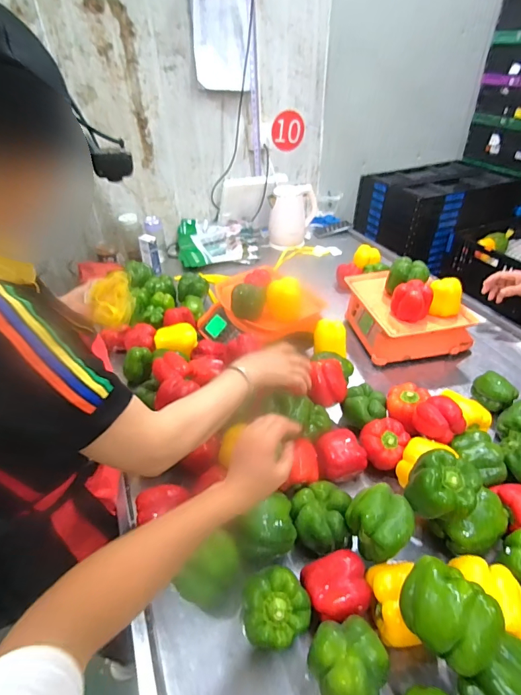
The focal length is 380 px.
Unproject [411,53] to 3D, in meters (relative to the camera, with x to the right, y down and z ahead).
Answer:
(0.593, -1.152, 1.484)

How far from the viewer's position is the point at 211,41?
1200 millimetres

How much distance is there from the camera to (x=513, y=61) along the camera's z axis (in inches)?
57.02

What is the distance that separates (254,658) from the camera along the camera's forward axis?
1.749 ft

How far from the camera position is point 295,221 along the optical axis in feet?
4.763

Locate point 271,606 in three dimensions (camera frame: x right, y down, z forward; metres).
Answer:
(0.014, 0.334, 0.506)

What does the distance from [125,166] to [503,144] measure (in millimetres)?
1727

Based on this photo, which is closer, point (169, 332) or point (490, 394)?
point (490, 394)

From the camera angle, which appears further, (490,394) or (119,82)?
(119,82)

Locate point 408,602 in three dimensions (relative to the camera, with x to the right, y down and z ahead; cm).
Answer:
(17.9, 30.6, 47.1)

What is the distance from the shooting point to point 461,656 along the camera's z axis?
420 millimetres

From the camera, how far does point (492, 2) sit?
1.394 meters

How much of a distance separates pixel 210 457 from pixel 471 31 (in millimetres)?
1826

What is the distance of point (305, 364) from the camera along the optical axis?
0.747 m

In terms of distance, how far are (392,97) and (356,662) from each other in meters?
1.834

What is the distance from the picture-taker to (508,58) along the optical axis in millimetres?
1466

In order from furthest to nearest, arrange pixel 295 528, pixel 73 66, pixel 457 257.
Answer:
pixel 457 257 → pixel 73 66 → pixel 295 528

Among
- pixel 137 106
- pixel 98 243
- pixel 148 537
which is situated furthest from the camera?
pixel 98 243

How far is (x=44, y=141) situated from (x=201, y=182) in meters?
1.114

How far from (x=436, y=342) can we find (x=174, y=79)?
116.2 centimetres

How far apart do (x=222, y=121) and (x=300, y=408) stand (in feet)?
3.770

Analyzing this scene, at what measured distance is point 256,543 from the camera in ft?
1.903
